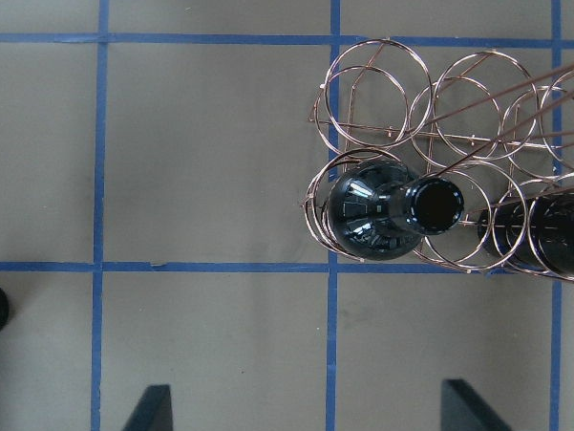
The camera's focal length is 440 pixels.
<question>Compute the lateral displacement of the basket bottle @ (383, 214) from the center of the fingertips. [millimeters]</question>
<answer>55mm to the right.</answer>
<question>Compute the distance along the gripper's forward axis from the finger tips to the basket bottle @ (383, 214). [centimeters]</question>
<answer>10.9cm.</answer>
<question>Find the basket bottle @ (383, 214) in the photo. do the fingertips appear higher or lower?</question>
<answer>Lower.</answer>
